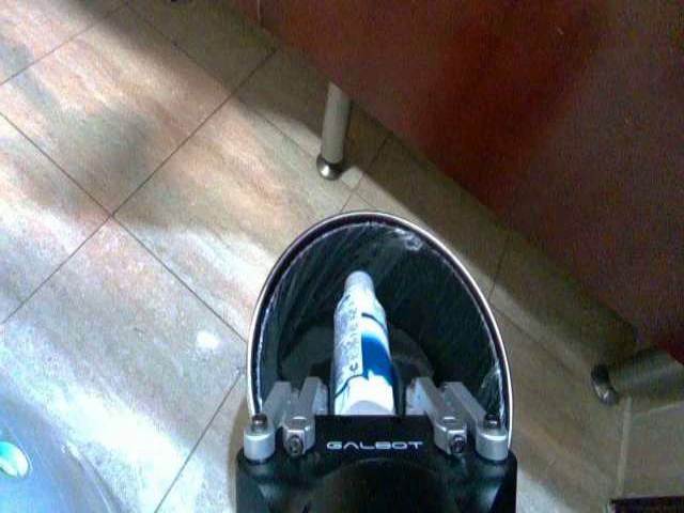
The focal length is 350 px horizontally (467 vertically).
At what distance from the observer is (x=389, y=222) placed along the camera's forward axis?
0.422m

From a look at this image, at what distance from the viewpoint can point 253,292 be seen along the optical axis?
65.3 cm
